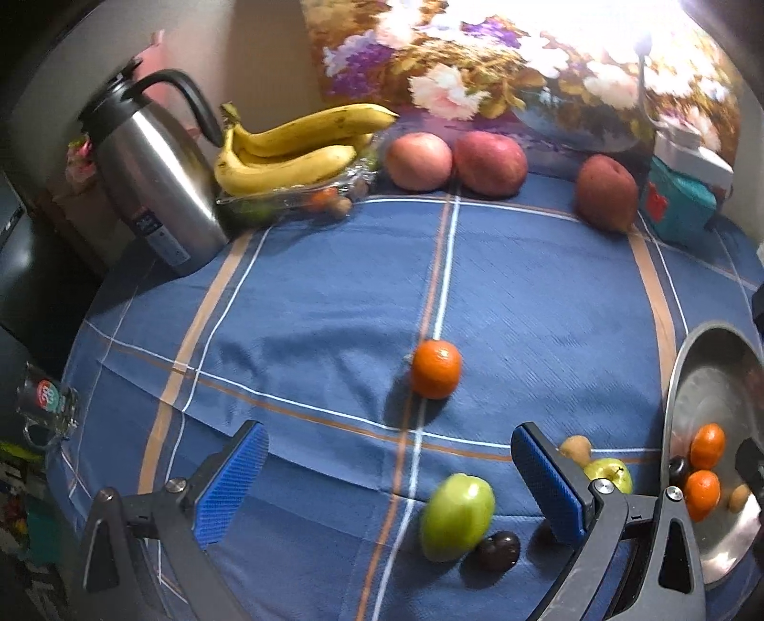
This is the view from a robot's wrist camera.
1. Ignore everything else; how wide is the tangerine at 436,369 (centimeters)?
3.0 centimeters.
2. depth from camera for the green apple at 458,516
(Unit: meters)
0.123 meters.
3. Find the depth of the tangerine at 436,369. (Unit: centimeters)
16.5 centimeters.
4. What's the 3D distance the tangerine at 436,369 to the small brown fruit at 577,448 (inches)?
4.0 inches.
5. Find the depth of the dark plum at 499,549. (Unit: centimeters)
12.1 centimeters.
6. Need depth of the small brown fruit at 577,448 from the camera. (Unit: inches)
5.4 inches.
